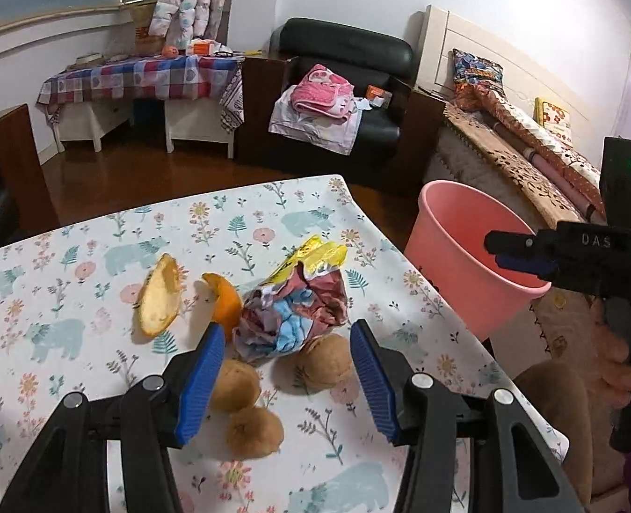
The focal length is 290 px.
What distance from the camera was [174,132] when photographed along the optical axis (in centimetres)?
129.7

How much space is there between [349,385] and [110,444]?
174 millimetres

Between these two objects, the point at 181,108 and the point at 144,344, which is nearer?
the point at 144,344

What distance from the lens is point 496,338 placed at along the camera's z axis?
697 mm

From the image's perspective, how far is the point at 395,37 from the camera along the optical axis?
1395 mm

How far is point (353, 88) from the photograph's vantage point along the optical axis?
138.4 cm

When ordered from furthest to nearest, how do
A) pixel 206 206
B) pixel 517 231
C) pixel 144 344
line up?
pixel 517 231
pixel 206 206
pixel 144 344

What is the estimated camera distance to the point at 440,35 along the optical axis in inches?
50.10

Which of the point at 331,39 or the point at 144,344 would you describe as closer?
the point at 144,344

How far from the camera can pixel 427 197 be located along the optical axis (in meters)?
0.37

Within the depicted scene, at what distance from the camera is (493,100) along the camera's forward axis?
1.10m

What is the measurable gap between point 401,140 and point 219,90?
0.87 metres

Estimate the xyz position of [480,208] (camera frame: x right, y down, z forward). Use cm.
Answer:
(27.9, -7.8, 42.4)

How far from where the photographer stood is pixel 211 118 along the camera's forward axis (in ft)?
4.09

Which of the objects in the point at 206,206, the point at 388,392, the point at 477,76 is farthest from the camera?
the point at 477,76

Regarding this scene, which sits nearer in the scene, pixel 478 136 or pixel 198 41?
pixel 478 136

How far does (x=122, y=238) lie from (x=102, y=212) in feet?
3.32

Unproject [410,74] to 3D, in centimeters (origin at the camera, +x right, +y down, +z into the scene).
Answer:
(62.0, -112.3, 146.6)

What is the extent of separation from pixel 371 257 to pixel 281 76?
1093 millimetres

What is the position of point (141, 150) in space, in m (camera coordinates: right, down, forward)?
(-0.984, -0.615, 1.357)

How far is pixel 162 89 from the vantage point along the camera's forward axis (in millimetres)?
1060

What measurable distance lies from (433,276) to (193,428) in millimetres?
314

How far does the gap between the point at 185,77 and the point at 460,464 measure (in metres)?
1.49
